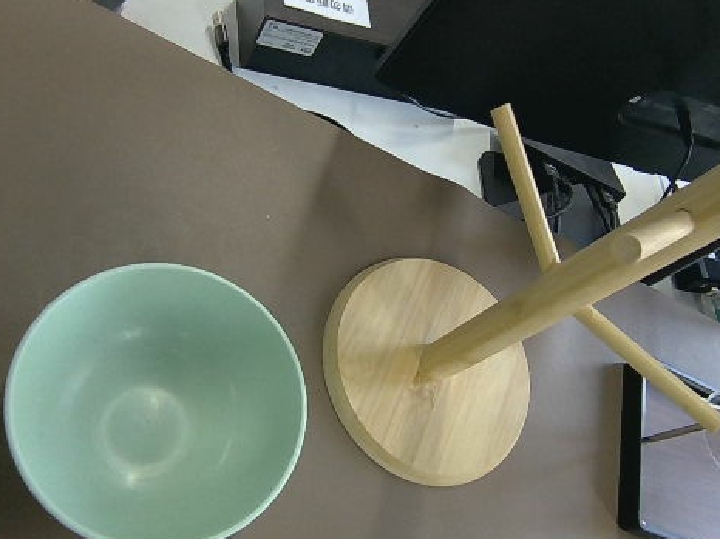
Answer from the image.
Input: distance camera pixel (110, 226)
Output: 41.0 centimeters.
Input: Does pixel (156, 178) sit beyond the 30 centimeters mark from the camera?
Output: Yes.
Input: What's the camera's distance to pixel (453, 502)?
Output: 43.4 centimeters.
Input: How far is pixel (431, 312) from where the picture was taken?
Output: 47.1 centimeters.
